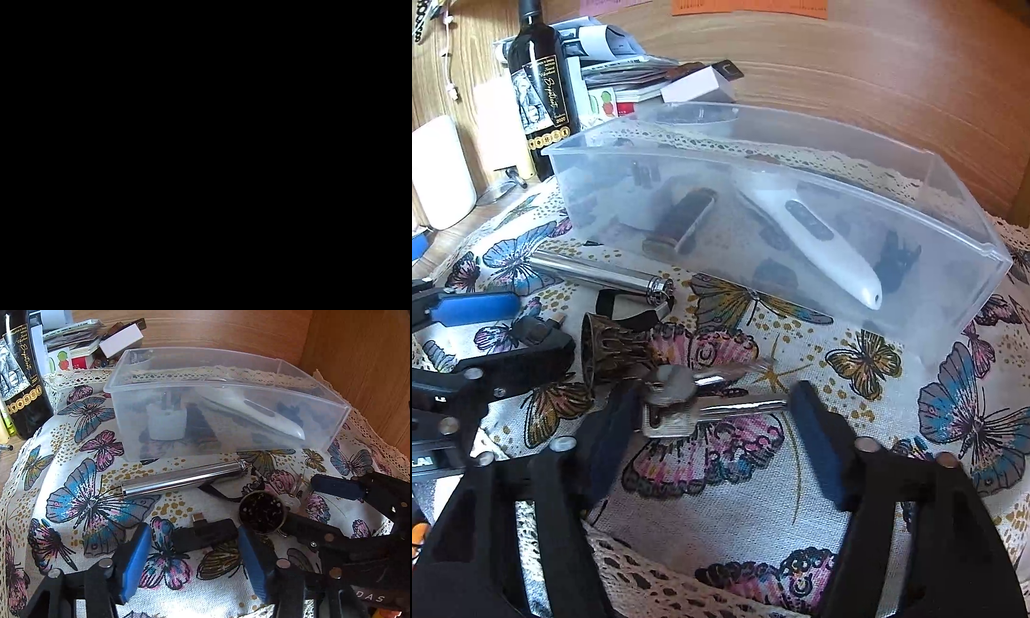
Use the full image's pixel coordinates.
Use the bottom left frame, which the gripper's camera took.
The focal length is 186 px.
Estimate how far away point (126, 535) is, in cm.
11.6
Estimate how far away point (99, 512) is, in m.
0.124
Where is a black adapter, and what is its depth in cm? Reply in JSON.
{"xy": [206, 534], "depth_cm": 12.0}
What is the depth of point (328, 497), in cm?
15.3
